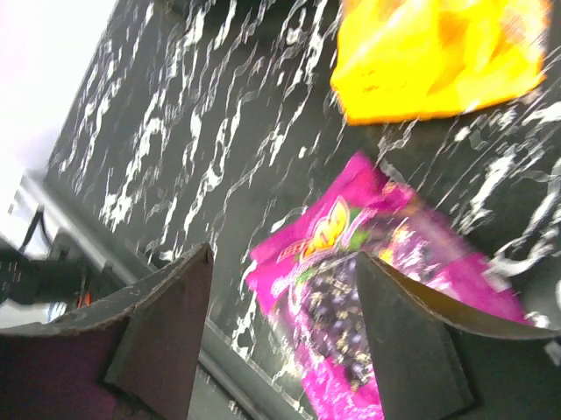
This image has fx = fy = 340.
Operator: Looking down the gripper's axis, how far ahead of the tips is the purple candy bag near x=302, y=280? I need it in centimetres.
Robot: approx. 3 cm
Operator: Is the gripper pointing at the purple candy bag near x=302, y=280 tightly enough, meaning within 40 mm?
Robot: no
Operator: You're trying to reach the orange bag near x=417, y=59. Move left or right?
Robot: right
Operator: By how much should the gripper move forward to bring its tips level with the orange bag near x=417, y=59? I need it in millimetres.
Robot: approx. 138 mm
